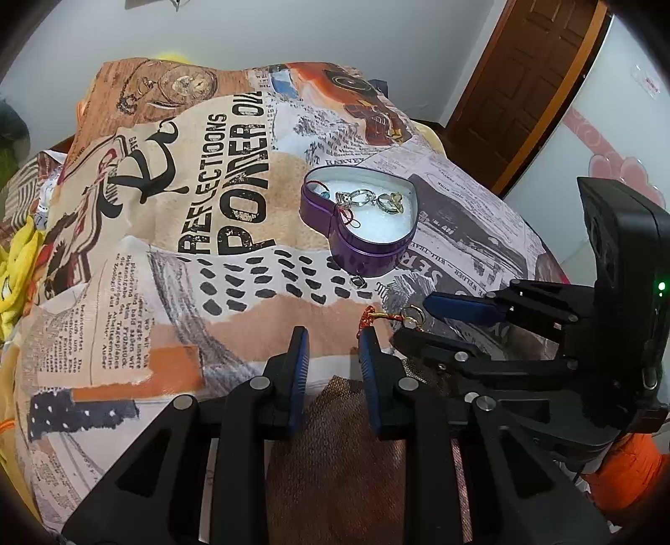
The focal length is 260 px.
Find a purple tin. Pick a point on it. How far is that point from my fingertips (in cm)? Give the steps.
Where the fingertips would meet: at (335, 337), depth ≈ 13.1 cm
Purple tin: at (359, 256), depth ≈ 17.6 cm
Forward = object depth − fingertip depth = 17.6 − 13.1 = 4.5 cm
Right of the fingertips ≈ 1.6 cm
Down from the fingertips ≈ -4.4 cm
Distance = √(forward² + right² + down²) = √(4.5² + 1.6² + (-4.4)²) = 6.5 cm
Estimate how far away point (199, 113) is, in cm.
23.5
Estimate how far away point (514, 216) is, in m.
0.31
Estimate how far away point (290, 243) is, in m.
0.18
